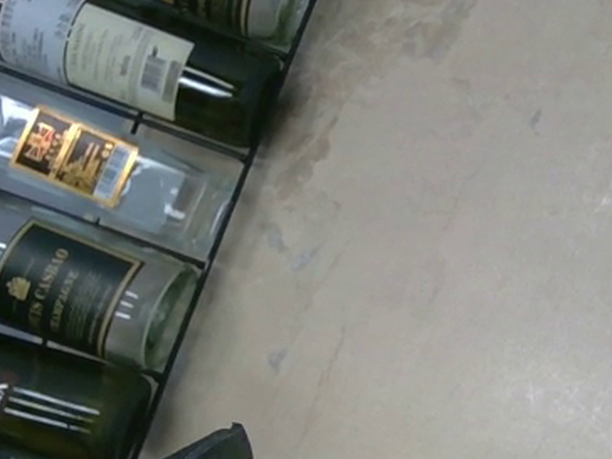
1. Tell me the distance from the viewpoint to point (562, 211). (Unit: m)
0.379 m
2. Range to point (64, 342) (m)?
0.540 m
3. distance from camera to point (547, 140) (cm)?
40.1 cm
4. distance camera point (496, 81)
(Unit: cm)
44.4 cm
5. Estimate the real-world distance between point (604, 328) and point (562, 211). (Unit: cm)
7.2 cm
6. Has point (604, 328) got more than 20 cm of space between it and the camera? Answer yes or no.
Yes
